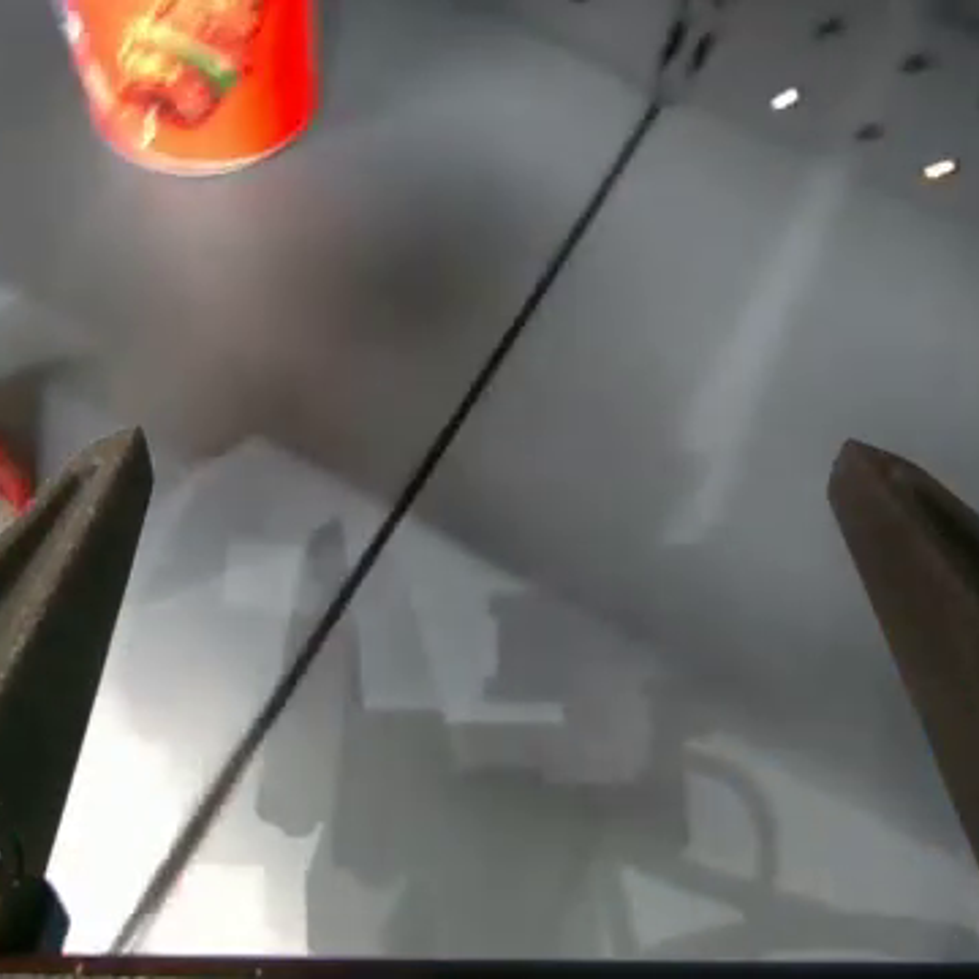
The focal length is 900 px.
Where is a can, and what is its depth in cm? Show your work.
Position in the image: (194, 66)
Edges: (85, 87), (316, 87)
Apparent size = 316 - 85 = 231 px
Physical size ≈ 6.6 cm
Depth = focal length * physical size / apparent size = 900 * 6.6 / 231 = 25.7 cm
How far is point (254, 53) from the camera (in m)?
0.241
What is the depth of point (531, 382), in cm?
25.1
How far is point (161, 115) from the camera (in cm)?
25.0
